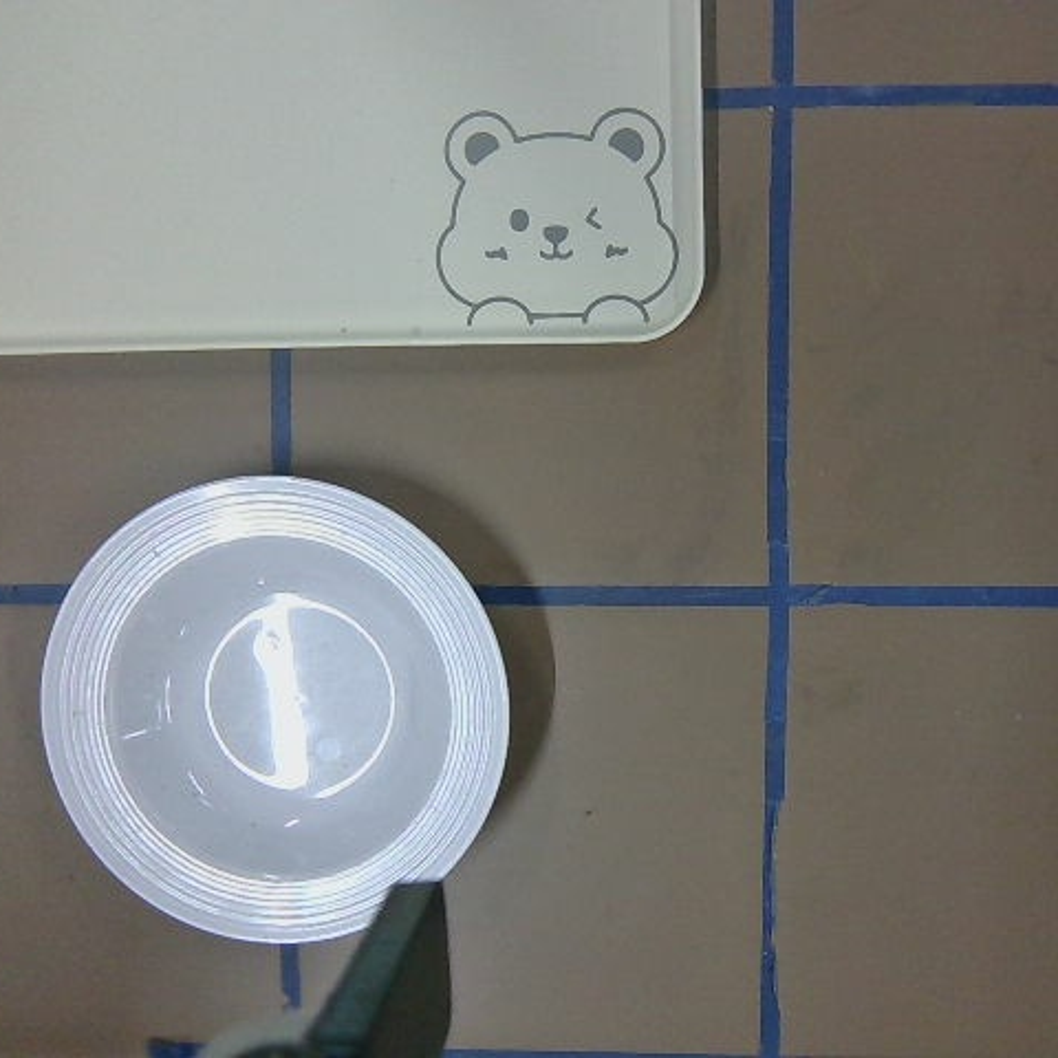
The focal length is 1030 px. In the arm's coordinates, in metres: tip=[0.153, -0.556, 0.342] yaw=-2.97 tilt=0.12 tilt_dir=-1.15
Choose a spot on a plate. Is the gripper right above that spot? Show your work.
Plate: pixel (278, 721)
Where the gripper would land: (725, 647)
Offset right in the image ≈ -0.222 m
Offset up in the image ≈ -0.033 m
Image right, in the arm's axes = (cos(yaw), sin(yaw)) = (cos(-2.97), sin(-2.97)) = (-0.985, -0.171)
Image up, in the arm's axes = (-sin(yaw), cos(yaw)) = (0.171, -0.985)
Move = offset right · image right + offset up · image up = -0.222 · (-0.985, -0.171) + (-0.033) · (0.171, -0.985) = (0.213, 0.070) m
New position = tip + move = (0.153, -0.556) + (0.213, 0.070) = (0.366, -0.486) m
Distance to move = √(0.213² + 0.070²) = 0.224 m
Lined up (within 0.02 m)? 0.224 ≥ 0.02, so no
